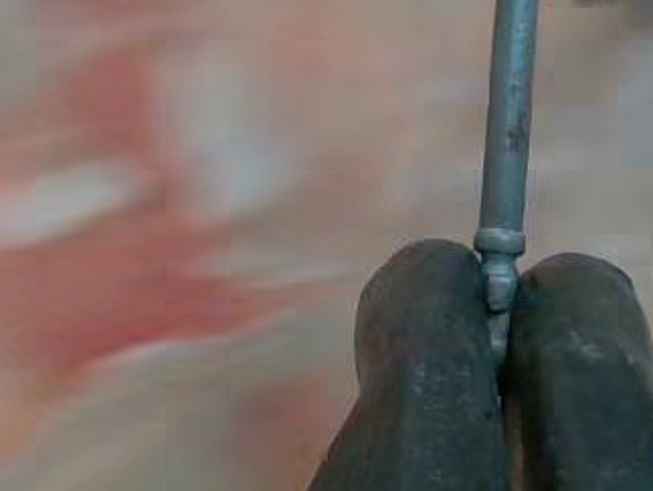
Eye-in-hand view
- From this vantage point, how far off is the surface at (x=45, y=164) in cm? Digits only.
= 14.2
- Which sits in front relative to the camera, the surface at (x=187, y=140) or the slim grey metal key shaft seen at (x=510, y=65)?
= slim grey metal key shaft seen at (x=510, y=65)
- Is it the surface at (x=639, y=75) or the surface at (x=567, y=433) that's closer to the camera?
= surface at (x=567, y=433)
